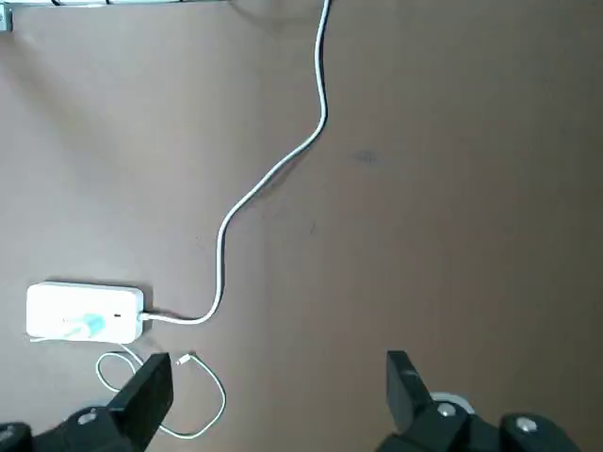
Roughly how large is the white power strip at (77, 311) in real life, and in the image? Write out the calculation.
Real span ≈ 18.7 cm
Edges: (27, 308), (139, 316)
Apparent span = √((139 − 27)² + (316 − 308)²) = 112 px
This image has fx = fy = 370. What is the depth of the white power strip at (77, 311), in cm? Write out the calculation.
Depth = focal length × real span / apparent span = 370 × 18.7 / 112 = 61.8 cm
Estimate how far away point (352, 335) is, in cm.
62.3
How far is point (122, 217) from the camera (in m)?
0.614
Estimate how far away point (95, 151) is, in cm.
60.7
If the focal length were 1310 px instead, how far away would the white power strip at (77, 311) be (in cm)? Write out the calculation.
Depth = focal length × real span / apparent span = 1310 × 18.7 / 112 = 218.7 cm
